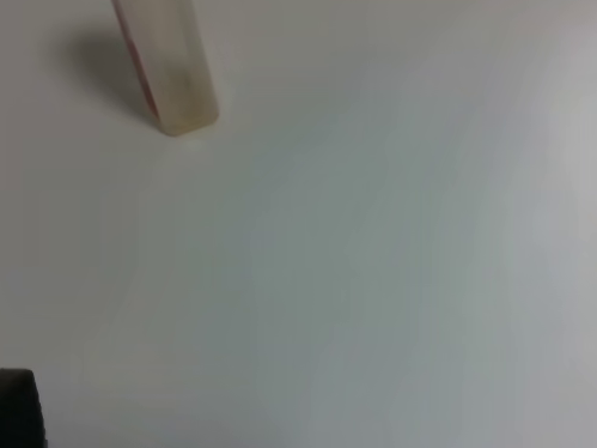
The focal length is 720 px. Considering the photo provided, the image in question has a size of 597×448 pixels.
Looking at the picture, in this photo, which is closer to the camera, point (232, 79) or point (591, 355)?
point (591, 355)

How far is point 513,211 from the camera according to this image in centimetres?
47.5

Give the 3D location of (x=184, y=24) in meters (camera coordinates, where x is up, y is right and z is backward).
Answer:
(0.121, -0.069, -0.450)

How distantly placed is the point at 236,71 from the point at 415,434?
12.77 inches

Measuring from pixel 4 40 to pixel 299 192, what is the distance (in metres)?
0.30

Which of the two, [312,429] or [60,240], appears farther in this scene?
[60,240]

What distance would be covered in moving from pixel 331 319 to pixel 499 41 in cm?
29.6

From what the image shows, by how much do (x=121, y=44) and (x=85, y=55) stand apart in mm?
30

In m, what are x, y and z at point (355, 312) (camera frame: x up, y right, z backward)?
(-0.053, 0.035, -0.431)

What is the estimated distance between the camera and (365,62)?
0.58m

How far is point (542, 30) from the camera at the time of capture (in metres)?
0.59

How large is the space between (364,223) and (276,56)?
0.605 feet

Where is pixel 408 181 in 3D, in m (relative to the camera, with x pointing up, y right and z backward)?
(0.029, 0.076, -0.496)

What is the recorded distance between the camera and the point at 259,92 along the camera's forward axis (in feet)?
1.84

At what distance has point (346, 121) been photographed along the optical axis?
537 mm

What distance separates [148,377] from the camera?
0.41m

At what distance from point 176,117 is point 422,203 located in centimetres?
18.6

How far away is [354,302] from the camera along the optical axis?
0.44 meters

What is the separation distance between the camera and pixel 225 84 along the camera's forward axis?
569 millimetres

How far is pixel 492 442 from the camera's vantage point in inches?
14.76

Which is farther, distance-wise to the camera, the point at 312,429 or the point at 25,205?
the point at 25,205
